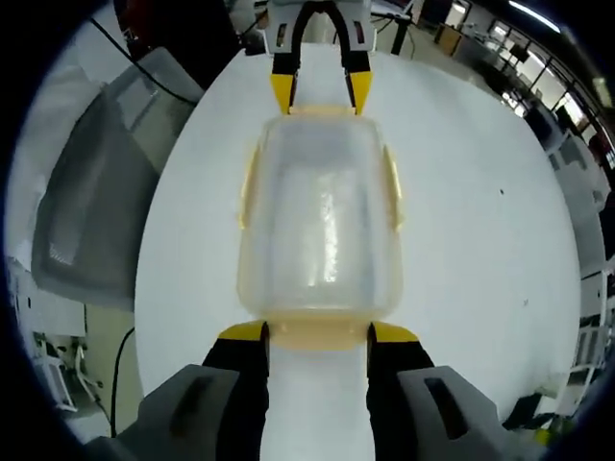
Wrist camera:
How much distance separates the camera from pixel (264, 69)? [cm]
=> 33.2 centimetres.
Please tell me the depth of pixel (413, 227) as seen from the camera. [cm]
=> 22.3 centimetres.
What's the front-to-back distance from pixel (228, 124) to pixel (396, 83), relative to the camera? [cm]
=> 6.4 centimetres.
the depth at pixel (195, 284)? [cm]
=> 19.3 centimetres.
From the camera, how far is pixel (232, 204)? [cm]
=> 22.5 centimetres.
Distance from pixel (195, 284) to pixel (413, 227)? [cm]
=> 26.0 centimetres.
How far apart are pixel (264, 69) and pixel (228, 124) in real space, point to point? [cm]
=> 20.2 centimetres.
